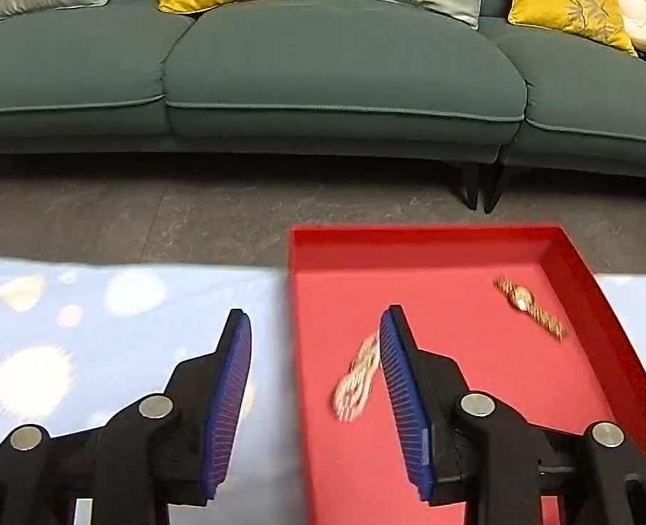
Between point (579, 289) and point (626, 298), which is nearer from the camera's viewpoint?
point (579, 289)

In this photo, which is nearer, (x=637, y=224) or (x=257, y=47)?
(x=257, y=47)

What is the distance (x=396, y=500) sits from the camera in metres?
0.238

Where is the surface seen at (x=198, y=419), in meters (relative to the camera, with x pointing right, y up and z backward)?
(-0.024, -0.031, -0.081)

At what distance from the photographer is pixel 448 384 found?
0.090 meters

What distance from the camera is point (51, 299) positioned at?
1.007 feet

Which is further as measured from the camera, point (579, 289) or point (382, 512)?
point (579, 289)

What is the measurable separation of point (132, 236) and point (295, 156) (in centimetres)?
47.9

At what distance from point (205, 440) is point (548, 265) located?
373 millimetres

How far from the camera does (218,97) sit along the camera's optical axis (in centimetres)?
72.9

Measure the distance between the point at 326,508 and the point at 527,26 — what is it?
1.205 metres

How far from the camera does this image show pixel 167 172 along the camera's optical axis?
107.0cm

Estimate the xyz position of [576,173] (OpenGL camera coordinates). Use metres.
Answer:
(0.808, 0.261, -1.225)

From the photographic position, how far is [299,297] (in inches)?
13.35

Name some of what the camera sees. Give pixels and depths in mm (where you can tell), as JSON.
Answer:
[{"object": "pearl necklace", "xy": [357, 380]}, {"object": "red tray", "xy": [620, 344], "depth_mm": 275}, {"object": "green sofa", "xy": [314, 76], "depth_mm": 732}, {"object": "gold watch", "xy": [529, 309], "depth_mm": 343}]

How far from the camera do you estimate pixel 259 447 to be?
0.256 m

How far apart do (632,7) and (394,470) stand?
1517mm

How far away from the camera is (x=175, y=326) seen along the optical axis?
12.29 inches
